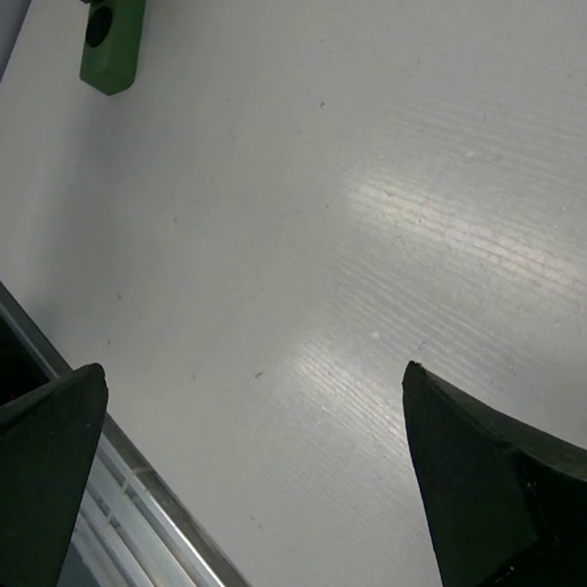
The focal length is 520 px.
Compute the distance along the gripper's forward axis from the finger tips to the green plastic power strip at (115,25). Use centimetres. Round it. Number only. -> 40
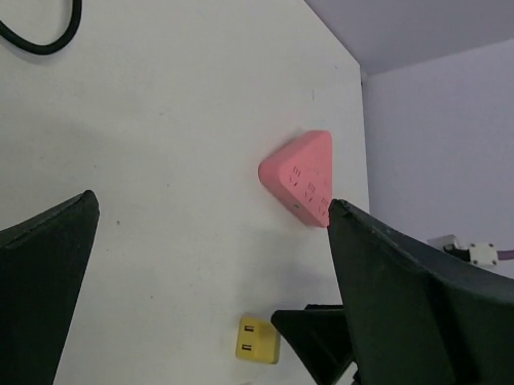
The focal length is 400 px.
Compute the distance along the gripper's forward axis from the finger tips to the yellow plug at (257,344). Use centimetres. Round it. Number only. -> 3
